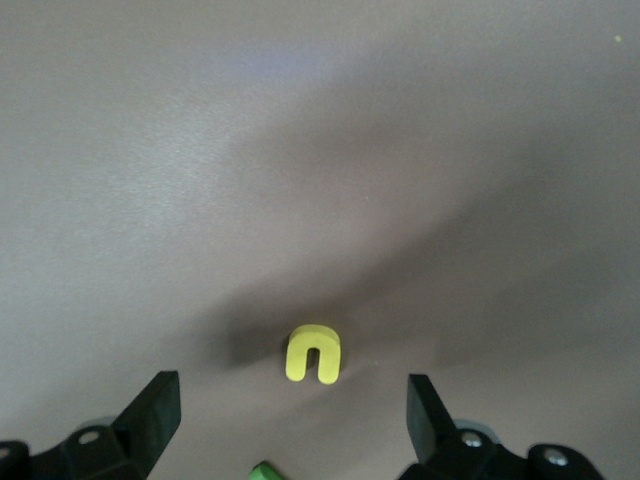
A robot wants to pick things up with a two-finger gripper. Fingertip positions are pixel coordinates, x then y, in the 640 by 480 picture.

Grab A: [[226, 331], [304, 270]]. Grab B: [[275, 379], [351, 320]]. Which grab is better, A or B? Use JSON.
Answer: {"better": "B", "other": "misses"}

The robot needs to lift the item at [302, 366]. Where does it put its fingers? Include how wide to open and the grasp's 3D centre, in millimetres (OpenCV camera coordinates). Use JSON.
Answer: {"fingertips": [[264, 340], [365, 357]], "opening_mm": 46, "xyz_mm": [-3, 48, 173]}

